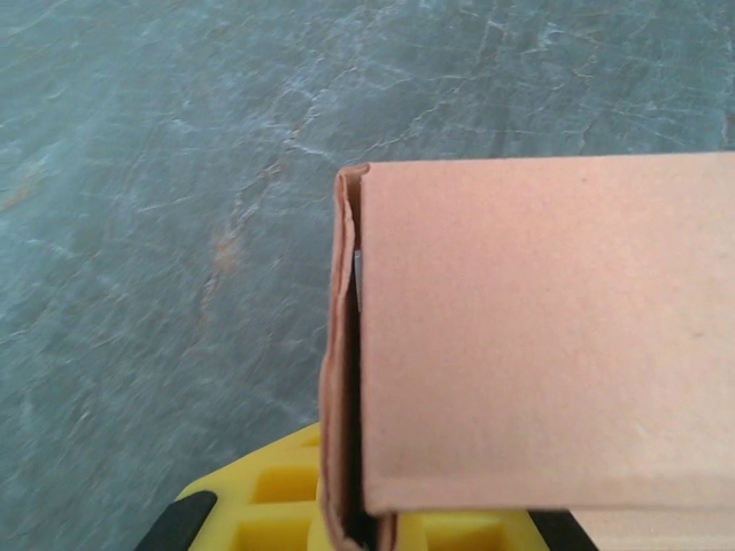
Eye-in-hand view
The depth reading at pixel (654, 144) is 19.9 cm.
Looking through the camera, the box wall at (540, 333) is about 5.1 cm away.
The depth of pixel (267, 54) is 24.0 cm.
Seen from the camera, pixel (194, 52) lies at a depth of 24.3 cm.
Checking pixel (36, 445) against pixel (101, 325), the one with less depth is pixel (36, 445).
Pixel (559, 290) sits 5.2 cm from the camera.
